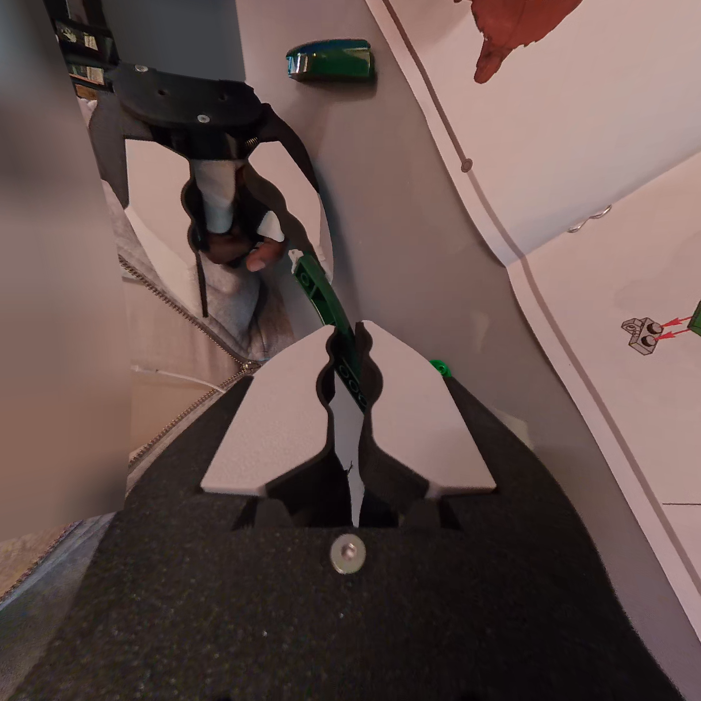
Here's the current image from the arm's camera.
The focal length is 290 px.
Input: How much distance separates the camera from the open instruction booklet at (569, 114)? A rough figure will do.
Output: around 10 cm
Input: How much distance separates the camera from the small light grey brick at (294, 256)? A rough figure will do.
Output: around 16 cm
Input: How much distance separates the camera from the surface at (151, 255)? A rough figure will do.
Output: around 13 cm
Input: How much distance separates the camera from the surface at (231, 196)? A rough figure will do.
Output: around 18 cm
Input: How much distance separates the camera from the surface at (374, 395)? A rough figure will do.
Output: around 10 cm
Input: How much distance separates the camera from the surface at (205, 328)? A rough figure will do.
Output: around 21 cm
